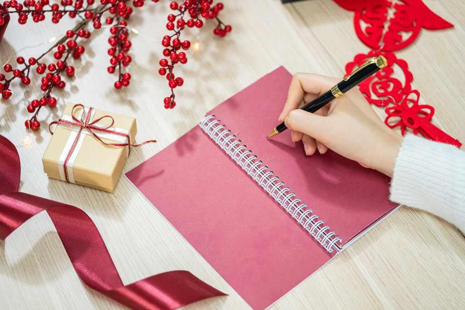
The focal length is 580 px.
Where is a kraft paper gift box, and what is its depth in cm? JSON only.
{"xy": [89, 150], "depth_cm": 55.7}
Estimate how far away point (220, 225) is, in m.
0.563
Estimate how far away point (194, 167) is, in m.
0.590
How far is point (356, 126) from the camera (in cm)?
57.2
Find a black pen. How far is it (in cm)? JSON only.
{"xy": [340, 88], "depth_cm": 54.6}
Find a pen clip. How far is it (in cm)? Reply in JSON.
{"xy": [370, 61], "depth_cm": 51.0}
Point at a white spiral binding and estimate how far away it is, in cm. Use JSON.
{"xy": [270, 183], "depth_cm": 57.8}
